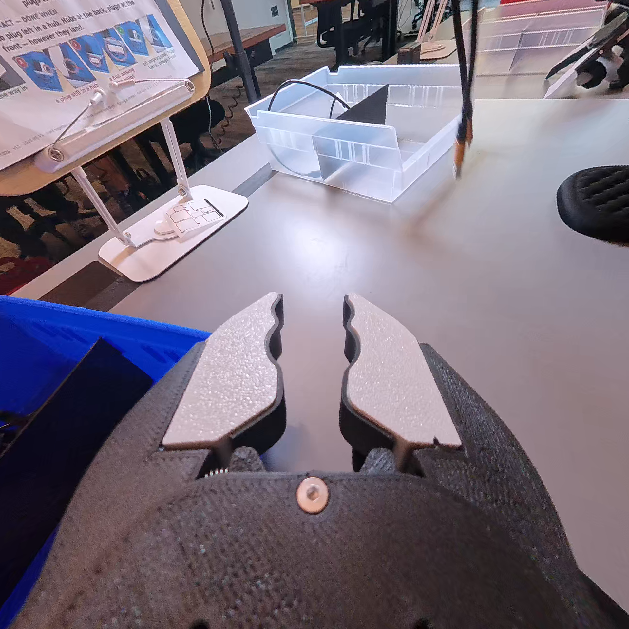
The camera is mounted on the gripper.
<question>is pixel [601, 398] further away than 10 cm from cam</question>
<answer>yes</answer>
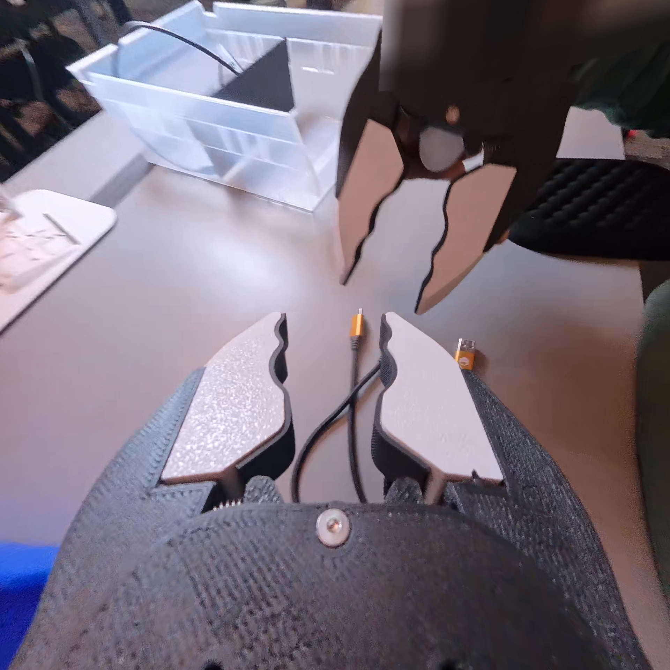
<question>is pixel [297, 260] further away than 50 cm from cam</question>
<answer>no</answer>
